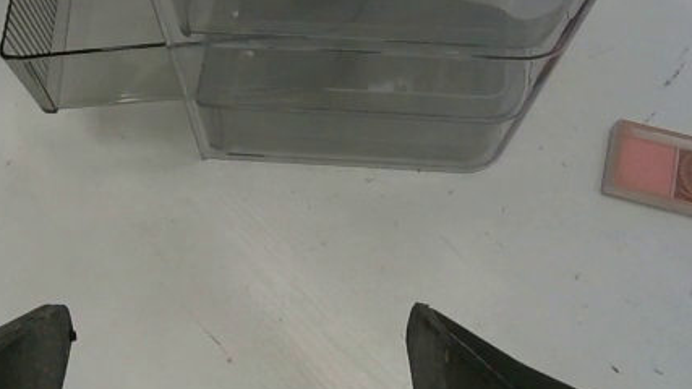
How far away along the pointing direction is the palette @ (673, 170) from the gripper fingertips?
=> 18.2 cm
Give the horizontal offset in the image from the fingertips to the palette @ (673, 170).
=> 23.8 cm to the right
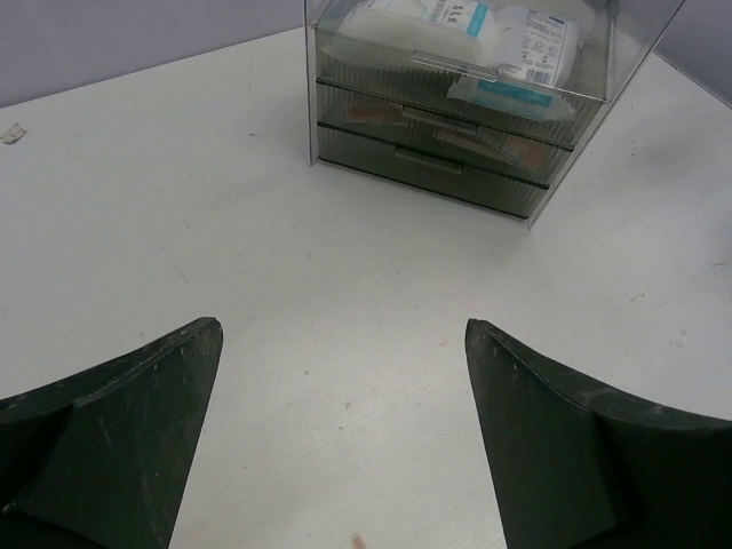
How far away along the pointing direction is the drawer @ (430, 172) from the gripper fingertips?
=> 30.0 cm
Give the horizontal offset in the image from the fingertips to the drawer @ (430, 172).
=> 7.9 cm to the right
